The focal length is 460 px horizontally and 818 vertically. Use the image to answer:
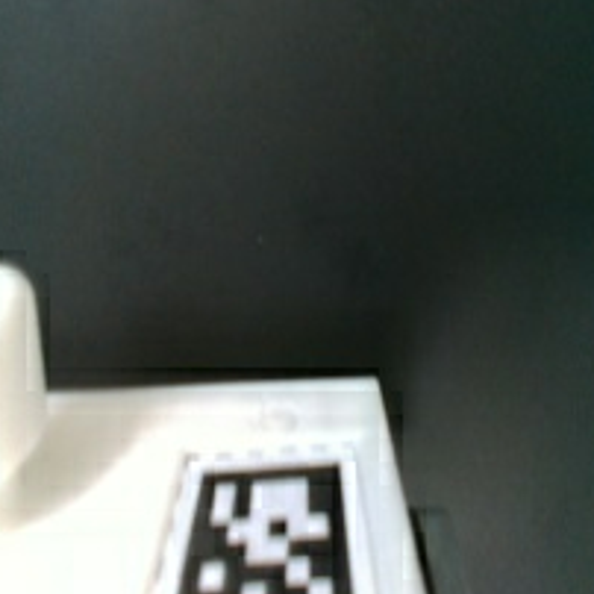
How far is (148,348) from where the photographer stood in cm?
9.4

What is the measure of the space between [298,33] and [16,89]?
5.2cm

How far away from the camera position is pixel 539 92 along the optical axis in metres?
0.09

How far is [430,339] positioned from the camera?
9.4 centimetres

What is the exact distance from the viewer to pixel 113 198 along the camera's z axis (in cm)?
9.0

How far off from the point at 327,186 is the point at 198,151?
0.03m

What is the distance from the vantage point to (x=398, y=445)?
0.10 m

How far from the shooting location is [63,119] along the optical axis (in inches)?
3.44

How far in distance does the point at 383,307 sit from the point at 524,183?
0.03 metres

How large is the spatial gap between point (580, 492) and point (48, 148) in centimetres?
11.6

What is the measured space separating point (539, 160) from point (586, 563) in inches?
2.14

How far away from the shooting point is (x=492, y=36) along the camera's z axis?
85 millimetres

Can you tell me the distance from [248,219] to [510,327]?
0.06 m

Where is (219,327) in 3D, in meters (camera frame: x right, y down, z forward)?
(-0.016, 0.003, 0.094)

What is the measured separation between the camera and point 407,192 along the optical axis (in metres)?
0.09

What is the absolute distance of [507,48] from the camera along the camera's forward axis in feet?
0.28

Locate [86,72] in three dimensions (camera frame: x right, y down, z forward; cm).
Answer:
(-3.8, -2.3, 8.6)

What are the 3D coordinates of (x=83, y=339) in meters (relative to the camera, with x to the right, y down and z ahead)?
(-0.042, 0.005, 0.094)
